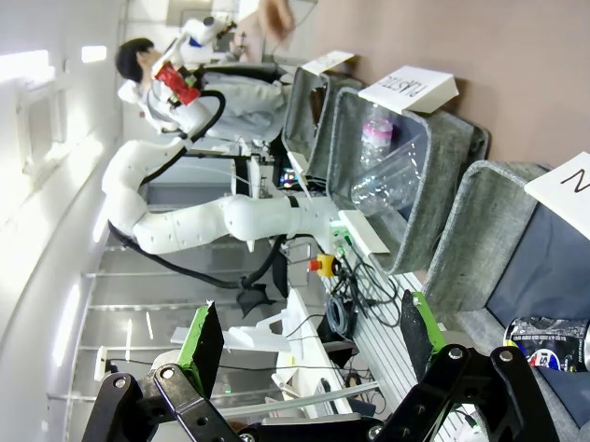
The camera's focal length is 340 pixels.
Prompt: Roughly how far is the dark can at pixel (547, 344) from pixel (161, 22) in the actual scene? Measure in centimetres.
Response: 570.6 cm

Prompt: Point to the CAN basket, then give the depth in centimetres.
Response: (474, 231), 35.2 cm

